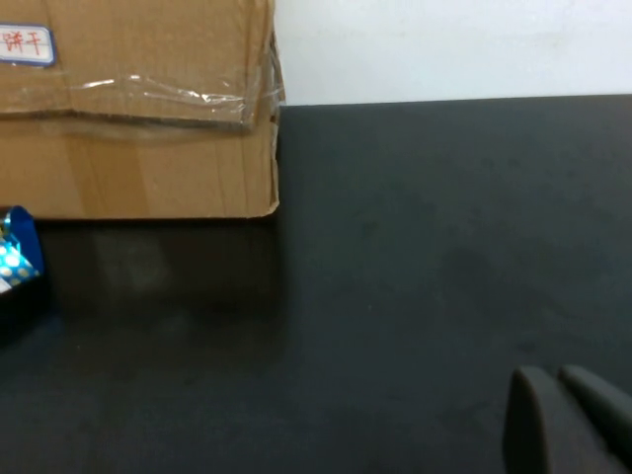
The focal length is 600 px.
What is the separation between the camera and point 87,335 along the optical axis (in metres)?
0.369

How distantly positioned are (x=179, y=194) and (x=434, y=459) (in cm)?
26.0

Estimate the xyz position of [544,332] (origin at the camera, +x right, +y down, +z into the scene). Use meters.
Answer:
(0.145, 0.052, 0.380)

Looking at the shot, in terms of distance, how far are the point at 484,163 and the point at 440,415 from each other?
0.905ft

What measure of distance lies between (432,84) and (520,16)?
0.346 feet

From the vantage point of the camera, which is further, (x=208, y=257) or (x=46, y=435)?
(x=208, y=257)

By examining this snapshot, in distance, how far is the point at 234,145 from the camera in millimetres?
419

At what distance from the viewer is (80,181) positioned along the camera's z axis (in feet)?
1.431

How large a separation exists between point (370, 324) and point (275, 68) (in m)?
0.183

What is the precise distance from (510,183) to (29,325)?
15.08 inches

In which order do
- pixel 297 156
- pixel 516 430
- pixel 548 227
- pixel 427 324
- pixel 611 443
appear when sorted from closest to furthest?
pixel 611 443 < pixel 516 430 < pixel 427 324 < pixel 548 227 < pixel 297 156

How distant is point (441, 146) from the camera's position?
554 mm

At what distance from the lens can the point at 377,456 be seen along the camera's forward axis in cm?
31.0

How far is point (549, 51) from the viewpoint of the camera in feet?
2.061

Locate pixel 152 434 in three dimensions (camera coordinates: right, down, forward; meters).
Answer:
(-0.085, 0.097, 0.316)

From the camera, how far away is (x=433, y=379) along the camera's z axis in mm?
348

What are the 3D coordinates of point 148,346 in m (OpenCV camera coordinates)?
(-0.100, 0.058, 0.363)

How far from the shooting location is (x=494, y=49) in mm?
621

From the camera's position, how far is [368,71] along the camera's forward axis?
62.3cm

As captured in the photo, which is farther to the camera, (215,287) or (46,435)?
(215,287)

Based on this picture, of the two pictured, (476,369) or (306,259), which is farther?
(306,259)

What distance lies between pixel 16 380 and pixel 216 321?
0.383ft

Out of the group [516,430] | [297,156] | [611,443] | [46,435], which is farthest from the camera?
[297,156]
